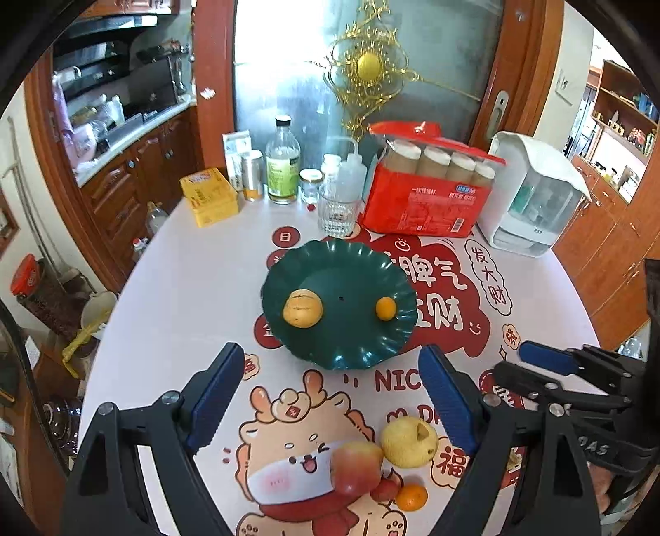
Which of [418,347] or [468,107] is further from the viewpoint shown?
[468,107]

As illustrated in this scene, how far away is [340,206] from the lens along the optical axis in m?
0.46

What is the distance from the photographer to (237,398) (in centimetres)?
28.9

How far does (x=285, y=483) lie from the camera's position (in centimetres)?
22.6

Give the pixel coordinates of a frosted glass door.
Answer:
(289, 75)

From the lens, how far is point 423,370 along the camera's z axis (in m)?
0.11

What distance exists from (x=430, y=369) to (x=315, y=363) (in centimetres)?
22.4

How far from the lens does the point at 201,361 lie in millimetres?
314

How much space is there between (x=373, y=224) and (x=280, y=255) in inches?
7.85

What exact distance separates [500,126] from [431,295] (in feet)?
1.66

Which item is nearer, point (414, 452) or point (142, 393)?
point (414, 452)

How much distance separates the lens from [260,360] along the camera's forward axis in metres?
0.33

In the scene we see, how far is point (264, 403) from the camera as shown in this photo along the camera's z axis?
0.29 metres

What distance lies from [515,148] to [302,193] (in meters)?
0.51

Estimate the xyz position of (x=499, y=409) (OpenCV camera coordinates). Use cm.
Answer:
(5.9, 4.5, 6.5)

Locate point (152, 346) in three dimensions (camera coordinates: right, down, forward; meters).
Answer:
(-0.271, 0.102, 0.312)

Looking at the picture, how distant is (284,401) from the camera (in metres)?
0.29

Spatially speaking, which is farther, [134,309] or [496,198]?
[496,198]
